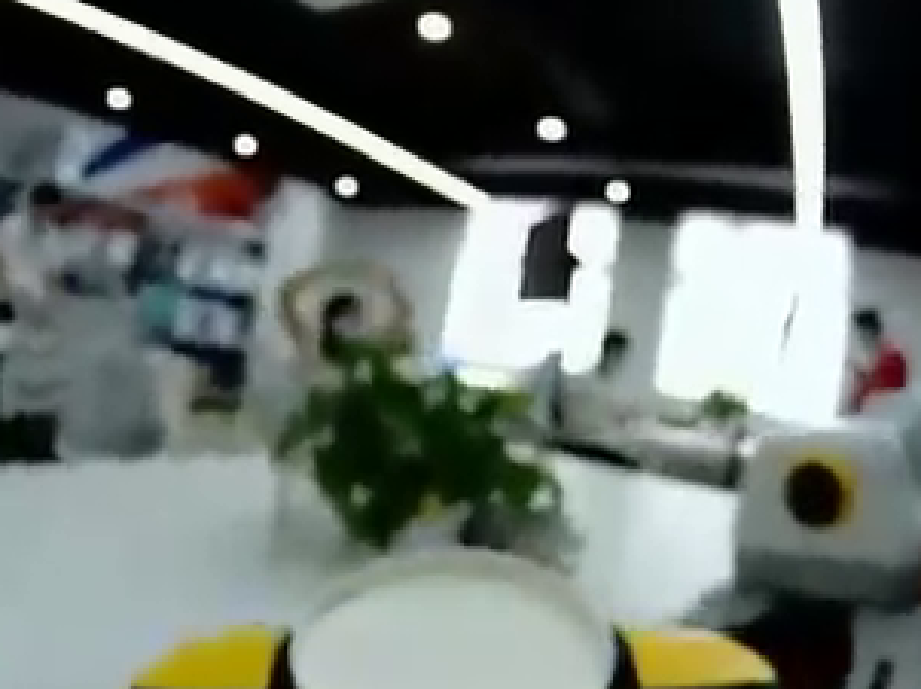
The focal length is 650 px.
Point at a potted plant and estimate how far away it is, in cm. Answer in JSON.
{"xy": [407, 446], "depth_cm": 76.5}
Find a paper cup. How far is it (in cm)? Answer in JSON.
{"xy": [452, 672], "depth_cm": 8.9}
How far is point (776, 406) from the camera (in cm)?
462.9
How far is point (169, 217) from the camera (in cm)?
533.7
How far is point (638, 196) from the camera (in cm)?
547.9
